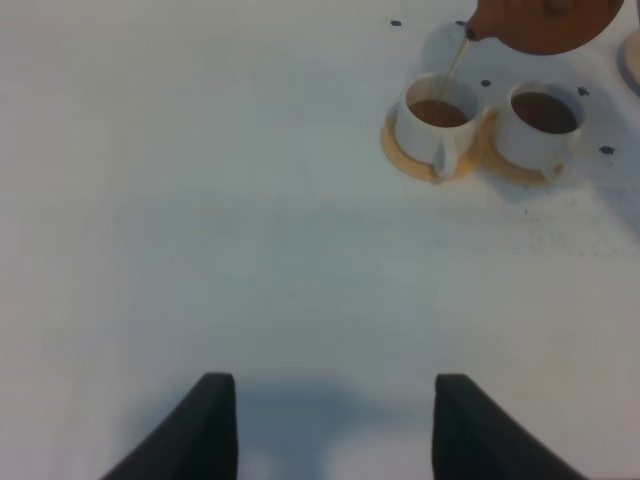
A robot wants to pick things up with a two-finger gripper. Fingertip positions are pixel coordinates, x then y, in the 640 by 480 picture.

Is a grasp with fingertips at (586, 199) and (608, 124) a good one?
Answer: No

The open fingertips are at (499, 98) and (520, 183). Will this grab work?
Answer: Yes

